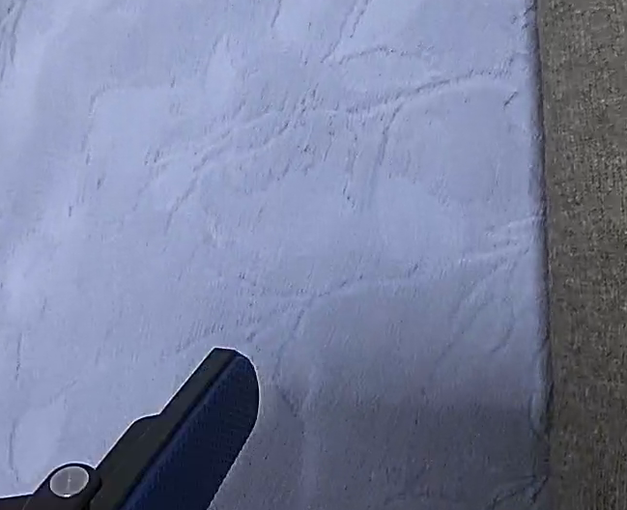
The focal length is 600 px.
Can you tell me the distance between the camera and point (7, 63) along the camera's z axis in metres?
0.177

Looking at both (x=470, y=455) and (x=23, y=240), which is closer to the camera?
(x=470, y=455)

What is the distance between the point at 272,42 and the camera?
0.527 ft

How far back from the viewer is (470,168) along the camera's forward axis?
0.483 feet

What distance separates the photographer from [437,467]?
140 mm

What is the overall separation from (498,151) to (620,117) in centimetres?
3.7

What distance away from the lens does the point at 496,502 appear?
0.136 m

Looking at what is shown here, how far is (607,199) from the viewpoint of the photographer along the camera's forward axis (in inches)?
4.54

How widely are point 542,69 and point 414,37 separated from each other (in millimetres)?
37

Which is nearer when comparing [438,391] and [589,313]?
[589,313]

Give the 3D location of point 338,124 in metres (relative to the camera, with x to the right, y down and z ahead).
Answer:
(0.006, -0.034, 0.155)

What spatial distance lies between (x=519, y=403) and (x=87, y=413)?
0.117 metres

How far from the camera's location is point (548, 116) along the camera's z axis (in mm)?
133

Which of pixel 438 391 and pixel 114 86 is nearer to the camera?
pixel 438 391

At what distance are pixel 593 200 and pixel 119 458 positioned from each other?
0.107 meters

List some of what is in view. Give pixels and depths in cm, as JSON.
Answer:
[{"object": "lavender bedspread", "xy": [159, 104], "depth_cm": 16.5}]

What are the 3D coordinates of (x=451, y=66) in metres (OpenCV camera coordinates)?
(0.036, -0.051, 0.151)

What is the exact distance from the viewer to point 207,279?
15.6cm
